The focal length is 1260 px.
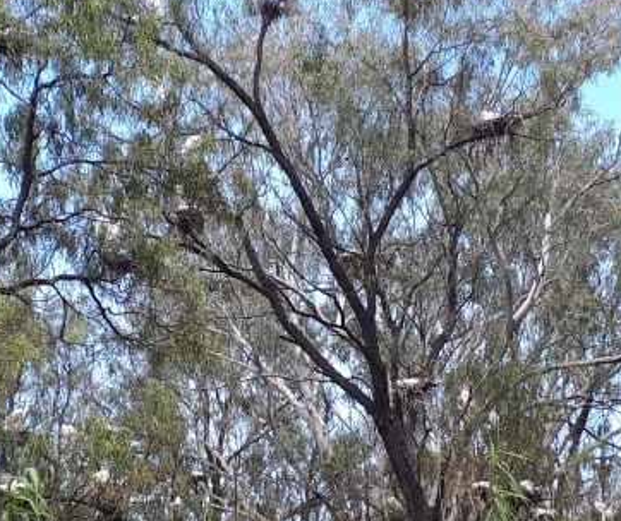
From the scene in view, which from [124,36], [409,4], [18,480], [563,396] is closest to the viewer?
[18,480]

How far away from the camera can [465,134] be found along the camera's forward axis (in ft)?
37.0

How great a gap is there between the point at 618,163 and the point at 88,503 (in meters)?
8.20

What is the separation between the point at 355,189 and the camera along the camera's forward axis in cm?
1220

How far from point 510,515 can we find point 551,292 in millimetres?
10968

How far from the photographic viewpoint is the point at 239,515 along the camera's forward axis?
4.33 meters

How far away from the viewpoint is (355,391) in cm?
1139

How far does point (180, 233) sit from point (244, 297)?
5138 millimetres

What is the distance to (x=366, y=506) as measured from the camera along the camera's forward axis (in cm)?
1276

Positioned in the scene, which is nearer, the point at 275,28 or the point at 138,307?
the point at 138,307

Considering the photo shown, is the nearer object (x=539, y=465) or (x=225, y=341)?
(x=539, y=465)

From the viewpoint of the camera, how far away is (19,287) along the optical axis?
29.2 ft

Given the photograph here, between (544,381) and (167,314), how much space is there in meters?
6.17

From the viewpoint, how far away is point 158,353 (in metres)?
9.58

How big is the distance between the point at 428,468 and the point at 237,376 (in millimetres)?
3611

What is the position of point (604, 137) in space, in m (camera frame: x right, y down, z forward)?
(3.25, -1.36, 14.33)

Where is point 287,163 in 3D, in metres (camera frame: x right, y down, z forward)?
(-0.20, -0.82, 10.69)

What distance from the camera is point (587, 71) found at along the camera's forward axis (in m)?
12.4

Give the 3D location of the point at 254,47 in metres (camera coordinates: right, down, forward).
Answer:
(-0.53, -2.01, 11.96)

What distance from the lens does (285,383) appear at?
15.8 m

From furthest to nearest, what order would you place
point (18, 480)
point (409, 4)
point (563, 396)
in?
point (563, 396)
point (409, 4)
point (18, 480)

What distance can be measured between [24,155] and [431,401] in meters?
5.35

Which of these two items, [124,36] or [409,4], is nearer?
[124,36]
